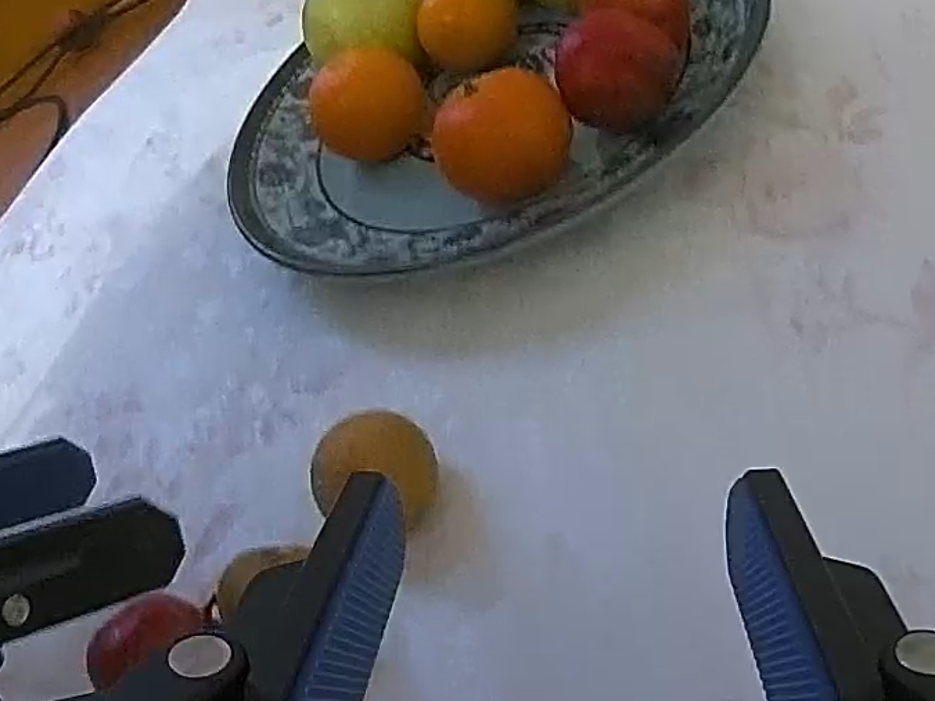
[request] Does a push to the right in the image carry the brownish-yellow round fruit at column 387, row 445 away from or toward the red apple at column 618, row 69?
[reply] Toward
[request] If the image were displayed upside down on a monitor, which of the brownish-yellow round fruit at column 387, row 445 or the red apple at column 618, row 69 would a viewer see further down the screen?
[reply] The red apple
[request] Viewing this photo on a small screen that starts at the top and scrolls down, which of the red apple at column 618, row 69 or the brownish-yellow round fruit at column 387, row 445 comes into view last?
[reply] The brownish-yellow round fruit
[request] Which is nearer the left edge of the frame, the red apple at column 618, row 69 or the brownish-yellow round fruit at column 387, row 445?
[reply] The brownish-yellow round fruit
